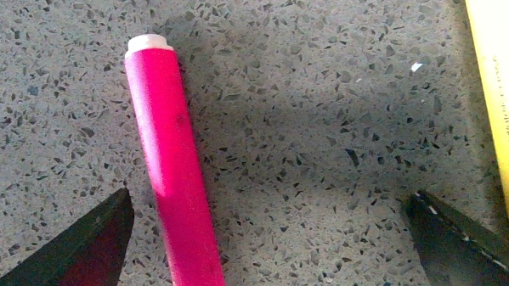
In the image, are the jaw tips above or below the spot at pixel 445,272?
above

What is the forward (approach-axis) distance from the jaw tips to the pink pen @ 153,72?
1.6 centimeters

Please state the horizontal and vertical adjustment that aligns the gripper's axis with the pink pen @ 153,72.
left 3.2 centimeters; up 3.4 centimeters

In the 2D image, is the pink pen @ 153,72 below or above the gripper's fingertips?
above

